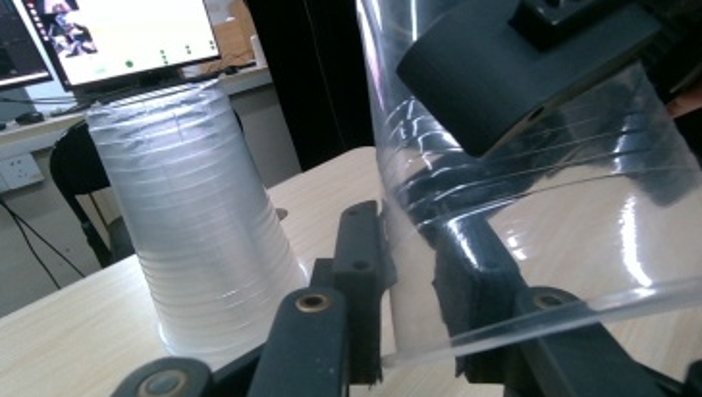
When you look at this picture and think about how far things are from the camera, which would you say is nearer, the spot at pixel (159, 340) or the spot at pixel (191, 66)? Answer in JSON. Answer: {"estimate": "spot at pixel (159, 340)"}
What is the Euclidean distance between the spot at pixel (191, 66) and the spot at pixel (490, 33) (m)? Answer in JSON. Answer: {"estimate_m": 2.08}
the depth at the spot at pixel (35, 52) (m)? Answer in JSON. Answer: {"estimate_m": 1.55}
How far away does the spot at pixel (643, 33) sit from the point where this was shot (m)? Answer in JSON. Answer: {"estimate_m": 0.07}
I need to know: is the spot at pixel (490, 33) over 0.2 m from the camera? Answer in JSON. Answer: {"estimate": false}
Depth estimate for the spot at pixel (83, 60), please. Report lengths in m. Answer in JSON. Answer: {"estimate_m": 1.63}
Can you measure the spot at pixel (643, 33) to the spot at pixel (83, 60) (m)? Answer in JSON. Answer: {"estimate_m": 1.95}
